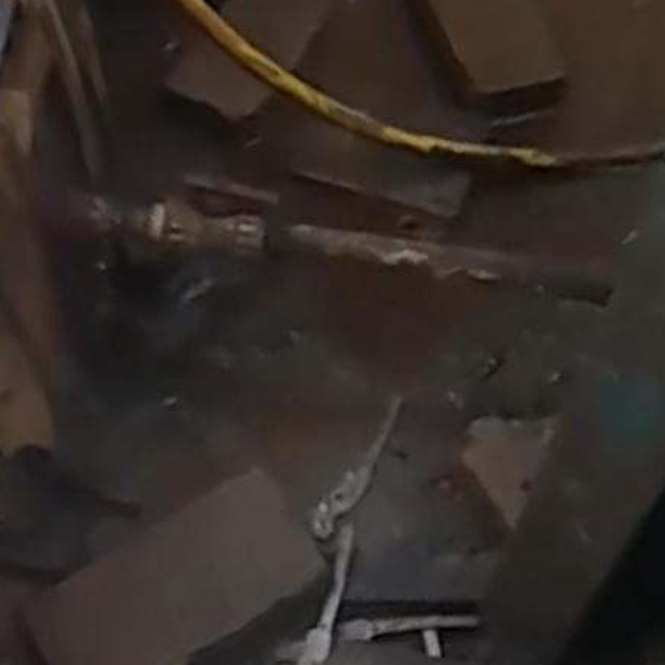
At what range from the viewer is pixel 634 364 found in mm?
590

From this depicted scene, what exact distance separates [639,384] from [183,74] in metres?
0.86

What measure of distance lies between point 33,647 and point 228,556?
0.596ft

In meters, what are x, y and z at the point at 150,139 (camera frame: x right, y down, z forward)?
(-0.218, -0.230, 1.376)

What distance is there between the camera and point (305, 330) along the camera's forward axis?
1193 millimetres

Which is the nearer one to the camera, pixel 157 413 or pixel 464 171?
pixel 157 413

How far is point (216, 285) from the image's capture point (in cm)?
123.8

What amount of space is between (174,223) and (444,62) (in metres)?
0.54

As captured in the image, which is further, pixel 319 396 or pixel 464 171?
pixel 464 171

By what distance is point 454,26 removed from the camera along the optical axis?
1.39 m

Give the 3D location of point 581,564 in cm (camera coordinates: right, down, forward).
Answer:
(16.4, 15.4, 76.5)

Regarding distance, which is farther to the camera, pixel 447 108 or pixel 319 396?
pixel 447 108

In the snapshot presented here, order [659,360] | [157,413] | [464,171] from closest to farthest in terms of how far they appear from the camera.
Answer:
[659,360] → [157,413] → [464,171]

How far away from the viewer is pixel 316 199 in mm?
1241

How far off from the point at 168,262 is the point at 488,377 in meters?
0.35

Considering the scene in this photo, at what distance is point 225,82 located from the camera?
4.336 ft

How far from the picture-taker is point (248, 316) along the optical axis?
1223 mm

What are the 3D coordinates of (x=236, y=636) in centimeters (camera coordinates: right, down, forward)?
(-7.9, 24.9, 92.8)

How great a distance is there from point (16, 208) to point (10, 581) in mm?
327

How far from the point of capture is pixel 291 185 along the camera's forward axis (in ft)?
4.08

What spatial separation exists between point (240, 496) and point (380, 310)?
0.951 ft

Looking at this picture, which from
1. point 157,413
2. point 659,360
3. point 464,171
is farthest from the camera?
point 464,171

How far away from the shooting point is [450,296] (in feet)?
3.92
